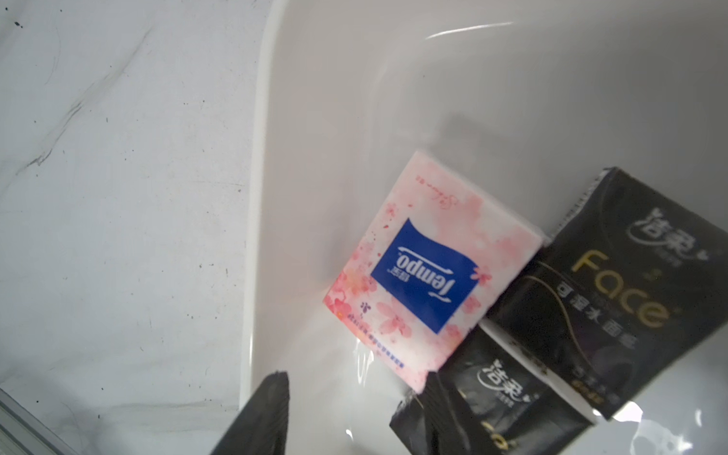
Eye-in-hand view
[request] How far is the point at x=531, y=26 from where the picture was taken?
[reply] 132 millimeters
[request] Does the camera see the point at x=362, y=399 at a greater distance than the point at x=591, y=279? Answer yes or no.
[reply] yes
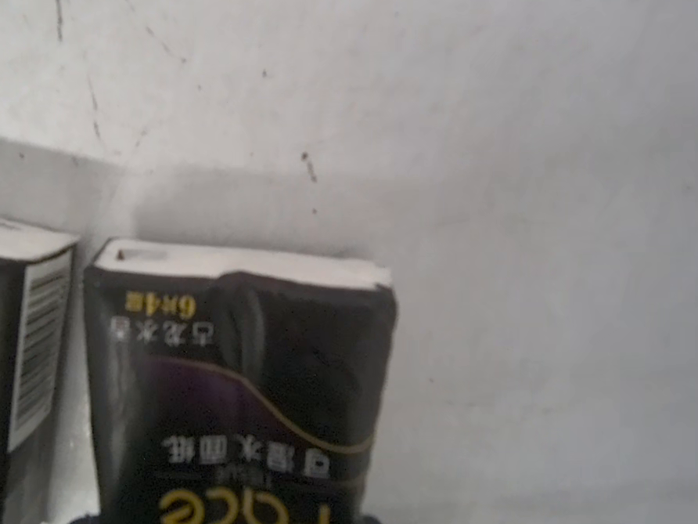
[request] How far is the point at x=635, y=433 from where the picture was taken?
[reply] 107 millimeters
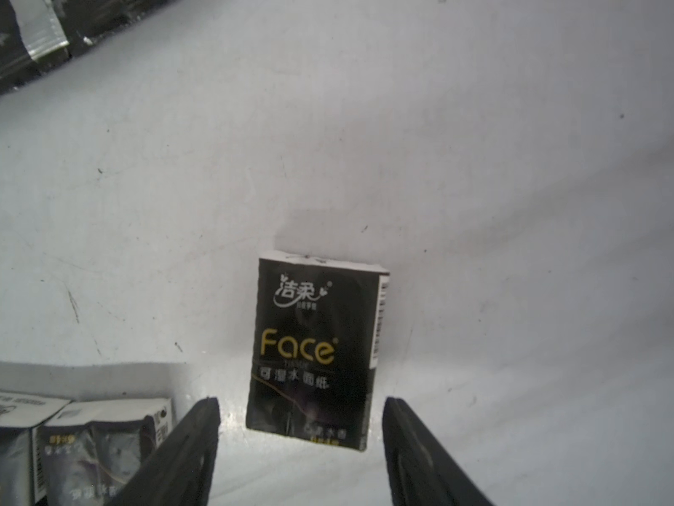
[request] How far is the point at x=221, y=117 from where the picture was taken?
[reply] 110 millimeters
